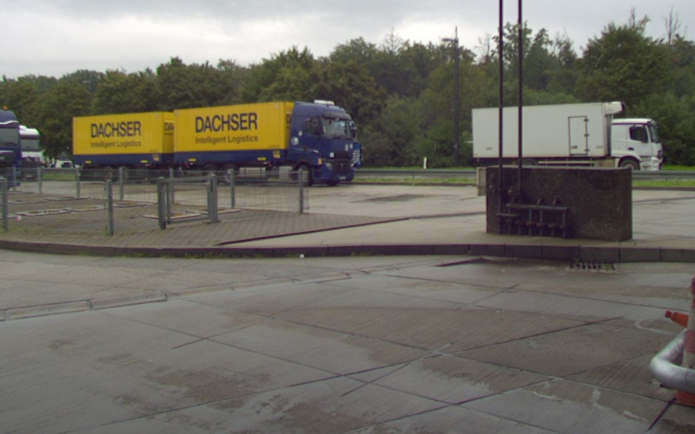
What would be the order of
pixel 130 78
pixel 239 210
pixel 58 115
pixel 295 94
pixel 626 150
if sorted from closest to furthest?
pixel 239 210, pixel 626 150, pixel 295 94, pixel 130 78, pixel 58 115

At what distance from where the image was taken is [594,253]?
9.17m

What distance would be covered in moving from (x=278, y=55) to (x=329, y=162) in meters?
28.4

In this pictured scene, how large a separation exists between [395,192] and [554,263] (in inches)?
697

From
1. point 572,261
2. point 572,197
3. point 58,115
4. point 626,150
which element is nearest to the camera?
point 572,261

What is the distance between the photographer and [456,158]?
44289 mm

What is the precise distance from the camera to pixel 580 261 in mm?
9163

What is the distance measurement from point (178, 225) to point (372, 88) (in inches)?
1798

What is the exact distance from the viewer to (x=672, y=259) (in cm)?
881

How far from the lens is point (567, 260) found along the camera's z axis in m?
9.25

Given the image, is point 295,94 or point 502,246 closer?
point 502,246

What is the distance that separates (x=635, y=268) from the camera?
28.1ft

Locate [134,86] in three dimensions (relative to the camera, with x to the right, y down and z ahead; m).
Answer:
(-20.88, -12.40, 64.56)

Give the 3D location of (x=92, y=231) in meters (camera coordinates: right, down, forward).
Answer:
(-4.61, 0.24, 12.13)

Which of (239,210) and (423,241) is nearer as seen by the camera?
(423,241)

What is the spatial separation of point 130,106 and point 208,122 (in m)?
30.0

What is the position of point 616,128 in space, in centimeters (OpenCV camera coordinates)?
(1420, -454, 3468)

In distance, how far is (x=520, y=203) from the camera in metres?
10.3

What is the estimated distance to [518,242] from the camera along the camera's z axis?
32.6 feet

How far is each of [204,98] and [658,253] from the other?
185 feet

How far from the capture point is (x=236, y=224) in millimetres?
12700

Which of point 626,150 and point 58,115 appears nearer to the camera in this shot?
point 626,150

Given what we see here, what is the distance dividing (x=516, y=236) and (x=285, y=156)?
873 inches
